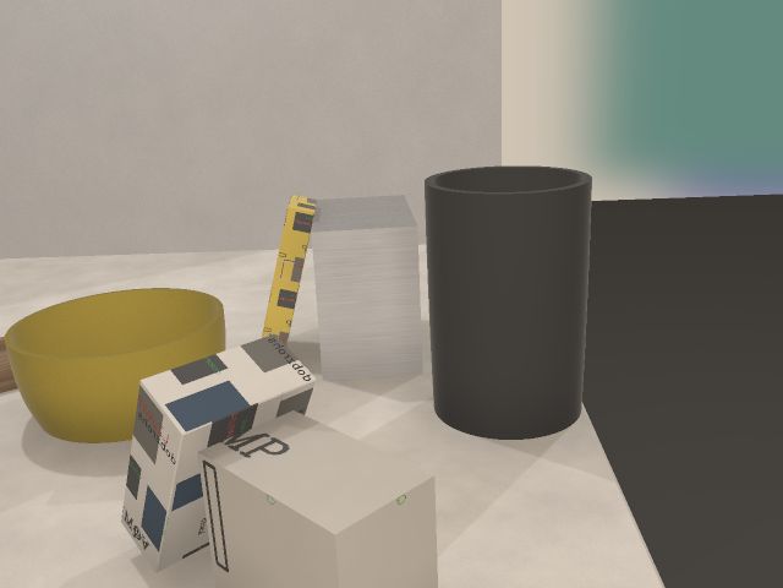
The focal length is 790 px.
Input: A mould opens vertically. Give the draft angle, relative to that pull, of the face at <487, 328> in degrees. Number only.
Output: 1
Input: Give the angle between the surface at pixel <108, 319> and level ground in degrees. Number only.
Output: 86
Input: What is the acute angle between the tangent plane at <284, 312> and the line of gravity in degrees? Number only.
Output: 0
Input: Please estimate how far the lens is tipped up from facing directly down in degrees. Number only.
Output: 72
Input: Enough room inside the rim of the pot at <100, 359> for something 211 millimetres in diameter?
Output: Nope.
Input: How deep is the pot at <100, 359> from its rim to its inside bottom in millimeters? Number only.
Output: 50
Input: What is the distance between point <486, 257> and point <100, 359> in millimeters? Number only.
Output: 212
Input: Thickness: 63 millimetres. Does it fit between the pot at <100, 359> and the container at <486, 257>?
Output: Yep.
